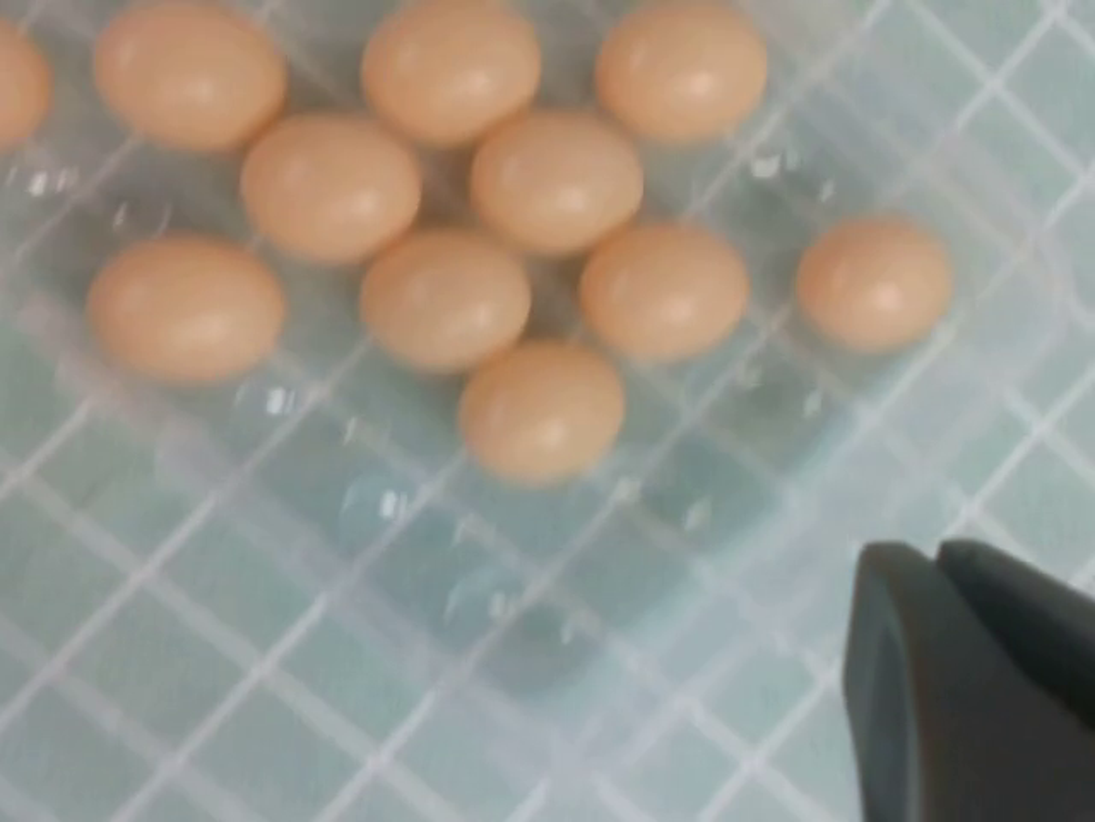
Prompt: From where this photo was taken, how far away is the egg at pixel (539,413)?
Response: Depth: 29.5 cm.

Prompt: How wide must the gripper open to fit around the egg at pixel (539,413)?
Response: I'd say 5.1 cm.

